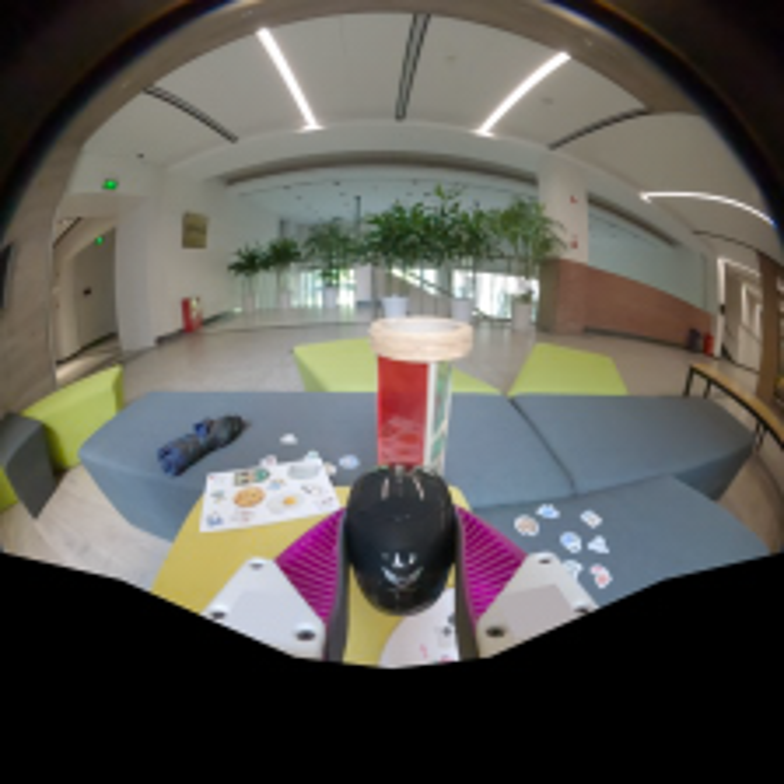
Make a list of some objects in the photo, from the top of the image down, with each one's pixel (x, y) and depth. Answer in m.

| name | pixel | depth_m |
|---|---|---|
| framed wall picture | [194, 225] | 4.090 |
| green potted plant | [530, 236] | 3.717 |
| green potted plant | [327, 246] | 5.531 |
| green potted plant | [281, 253] | 5.545 |
| green potted plant | [246, 264] | 5.501 |
| red cylindrical container | [414, 355] | 0.271 |
| yellow-green ottoman | [341, 365] | 1.162 |
| yellow-green ottoman | [547, 369] | 1.179 |
| small sticker | [526, 523] | 0.425 |
| small sticker | [568, 540] | 0.372 |
| small sticker | [596, 544] | 0.349 |
| small sticker | [572, 568] | 0.320 |
| small sticker | [600, 575] | 0.292 |

